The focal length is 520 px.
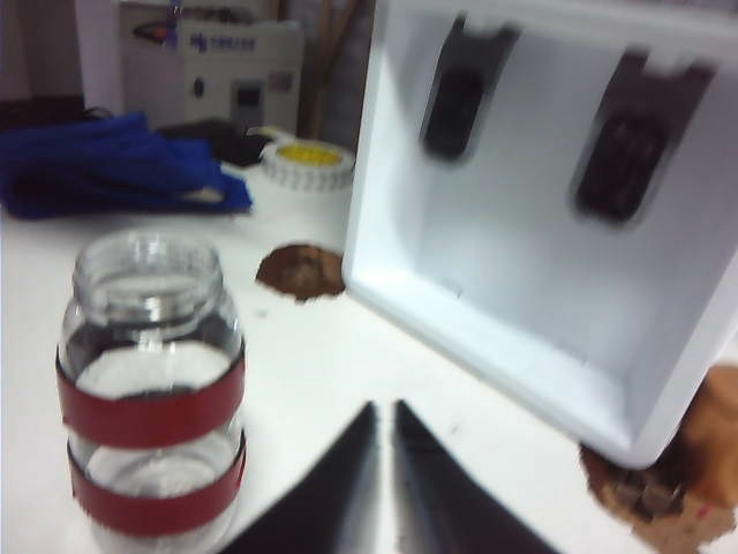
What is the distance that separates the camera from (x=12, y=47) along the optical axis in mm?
2988

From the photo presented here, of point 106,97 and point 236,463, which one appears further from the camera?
point 106,97

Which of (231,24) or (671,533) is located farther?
(231,24)

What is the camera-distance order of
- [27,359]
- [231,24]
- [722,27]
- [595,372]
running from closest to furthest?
[722,27]
[27,359]
[595,372]
[231,24]

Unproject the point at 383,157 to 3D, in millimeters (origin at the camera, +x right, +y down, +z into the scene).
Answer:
(6, -85, 374)

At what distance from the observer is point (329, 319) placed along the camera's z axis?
39.3 centimetres

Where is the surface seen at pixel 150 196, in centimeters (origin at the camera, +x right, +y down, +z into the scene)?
(-21.2, -7.5, 49.6)

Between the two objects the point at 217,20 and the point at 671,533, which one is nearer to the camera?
the point at 671,533

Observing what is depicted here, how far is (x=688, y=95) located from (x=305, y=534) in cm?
25.7

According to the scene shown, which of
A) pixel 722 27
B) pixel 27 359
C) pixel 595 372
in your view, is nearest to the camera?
pixel 722 27

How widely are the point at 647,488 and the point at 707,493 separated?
3.4cm

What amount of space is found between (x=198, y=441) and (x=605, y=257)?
0.25 m

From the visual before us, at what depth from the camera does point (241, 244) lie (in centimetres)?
48.0

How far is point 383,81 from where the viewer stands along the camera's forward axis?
1.132 feet

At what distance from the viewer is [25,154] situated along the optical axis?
522mm

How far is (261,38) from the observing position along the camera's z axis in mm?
1709

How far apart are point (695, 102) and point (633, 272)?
0.11 m

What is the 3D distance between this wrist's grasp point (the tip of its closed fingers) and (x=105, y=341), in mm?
107

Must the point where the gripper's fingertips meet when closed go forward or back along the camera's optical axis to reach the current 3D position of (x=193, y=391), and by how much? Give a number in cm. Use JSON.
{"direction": "forward", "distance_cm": 8.0}

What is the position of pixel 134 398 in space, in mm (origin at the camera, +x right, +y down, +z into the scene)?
(-77, 39, 168)

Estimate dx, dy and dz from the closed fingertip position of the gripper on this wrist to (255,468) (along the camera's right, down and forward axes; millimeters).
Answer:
(-52, 60, 171)

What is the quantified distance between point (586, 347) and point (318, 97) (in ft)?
5.85

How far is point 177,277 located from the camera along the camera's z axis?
0.590 ft

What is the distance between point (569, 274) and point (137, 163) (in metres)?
0.41

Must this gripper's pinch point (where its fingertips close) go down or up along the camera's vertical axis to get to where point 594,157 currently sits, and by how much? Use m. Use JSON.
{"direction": "up", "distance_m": 0.097}

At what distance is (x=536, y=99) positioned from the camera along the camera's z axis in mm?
308

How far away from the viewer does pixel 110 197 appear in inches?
19.06
